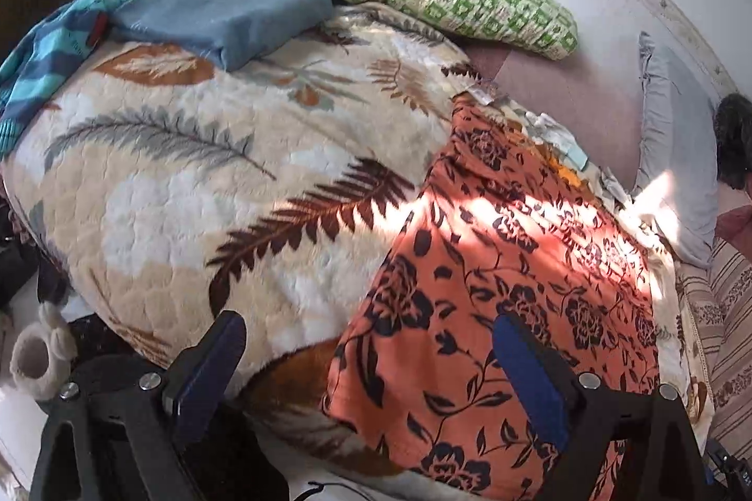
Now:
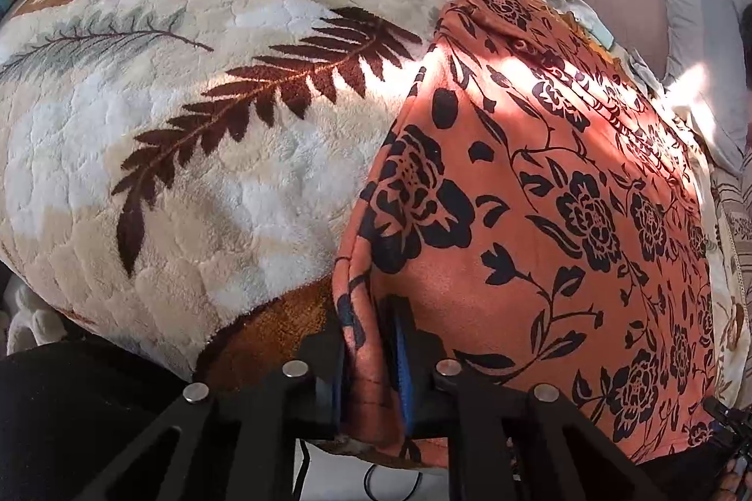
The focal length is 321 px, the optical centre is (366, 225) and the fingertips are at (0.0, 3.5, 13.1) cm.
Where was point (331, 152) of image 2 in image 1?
[349, 266]
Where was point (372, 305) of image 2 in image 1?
[358, 353]
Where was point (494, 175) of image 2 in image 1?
[450, 288]
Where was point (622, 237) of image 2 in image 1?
[554, 331]
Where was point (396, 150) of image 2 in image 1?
[389, 269]
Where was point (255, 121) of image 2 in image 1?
[305, 239]
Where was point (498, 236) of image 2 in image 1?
[448, 325]
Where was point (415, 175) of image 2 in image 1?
[400, 284]
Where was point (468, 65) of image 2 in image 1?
[444, 208]
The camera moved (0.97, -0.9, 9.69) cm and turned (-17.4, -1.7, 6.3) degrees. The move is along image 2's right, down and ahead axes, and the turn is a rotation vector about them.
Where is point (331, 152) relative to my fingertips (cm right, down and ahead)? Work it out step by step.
Match in image 1: (349, 266)
Lens distortion: small
With the camera's turn undone = (349, 266) rotated by (17.4, 1.7, -6.3) degrees = (358, 169)
Disparity in x = 358 - 331 = 27 px
Pixels from centre = 358 - 366 = -8 px
Depth = (focal length · move right - pixels from centre · move ahead) / disparity = (321 · 0.97 - (-8) · 9.69) / 27 = (311.37 - (-77.52)) / 27 = 388.89 / 27 = 14.4 cm
Right of the camera = (x - centre x) · depth / focal length = (331 - 366) · 14.4 / 321 = -1.6 cm
Down from the camera = (y - centre y) · depth / focal length = (152 - 225) · 14.4 / 321 = -3.3 cm
From the fingertips = (right, down, depth) - fingertips = (-1.6, -3.3, 14.4) - (0.0, 3.5, 13.1) = (-1.6, -6.8, 1.3) cm
Between the fingers? no
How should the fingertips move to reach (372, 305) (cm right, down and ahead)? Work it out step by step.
Match in image 1: (358, 353)
Lens distortion: too large to triangulate
Depth ≈ 10.9 cm
Right of the camera = (x - centre x) · depth / focal length = (372 - 366) · 10.9 / 321 = 0.2 cm
Down from the camera = (y - centre y) · depth / focal length = (305 - 225) · 10.9 / 321 = 2.7 cm
From the fingertips = (right, down, depth) - fingertips = (0.2, 2.7, 10.9) - (0.0, 3.5, 13.1) = (0.2, -0.8, -2.2) cm
Between the fingers? maybe
